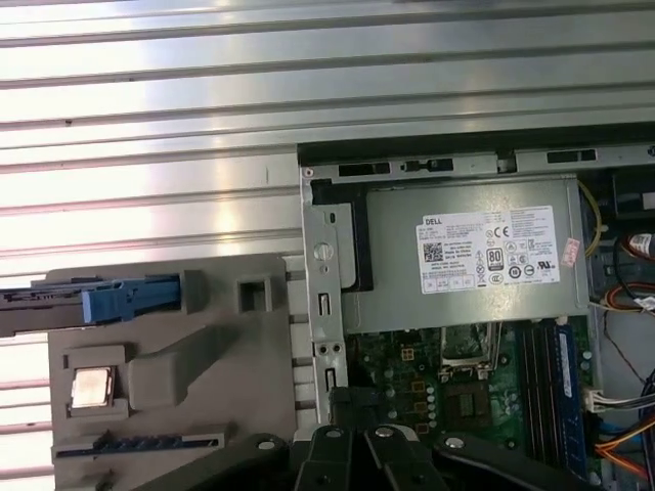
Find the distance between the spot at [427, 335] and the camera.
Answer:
Its depth is about 35.7 centimeters.
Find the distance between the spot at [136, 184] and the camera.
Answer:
Its depth is about 37.8 centimeters.
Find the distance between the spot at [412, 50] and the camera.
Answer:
Its depth is about 38.9 centimeters.
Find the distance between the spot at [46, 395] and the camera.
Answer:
Its depth is about 36.8 centimeters.
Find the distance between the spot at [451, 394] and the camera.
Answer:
Its depth is about 35.5 centimeters.
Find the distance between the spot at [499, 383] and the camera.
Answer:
Its depth is about 35.8 centimeters.
